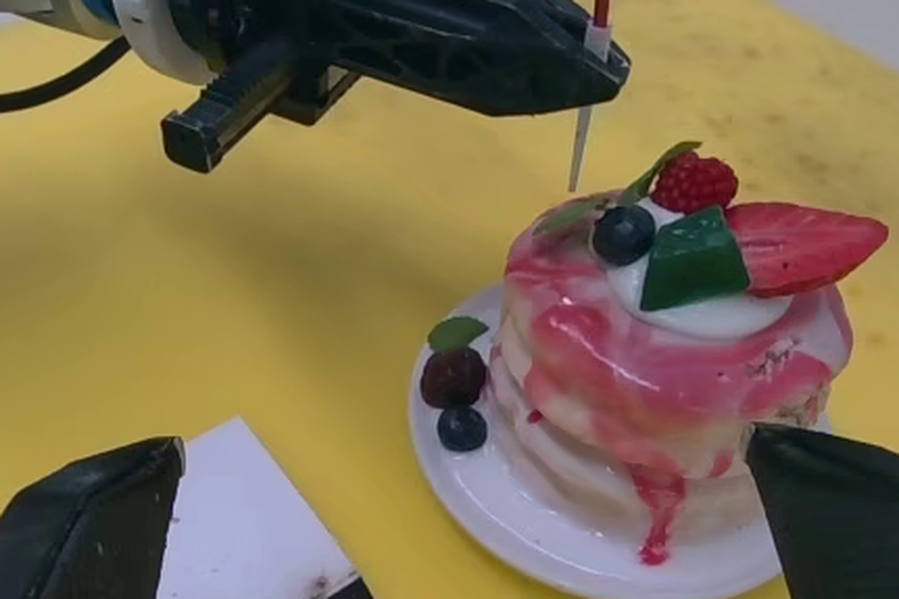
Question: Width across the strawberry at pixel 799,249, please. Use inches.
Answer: Around 1.1 in across.

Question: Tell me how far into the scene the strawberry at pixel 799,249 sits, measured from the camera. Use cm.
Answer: I'd estimate 18.0 cm.

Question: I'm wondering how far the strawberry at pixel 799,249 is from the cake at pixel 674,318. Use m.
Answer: Around 0.031 m, point to point.

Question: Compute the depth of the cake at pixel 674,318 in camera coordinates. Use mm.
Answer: Estimated at 184 mm.

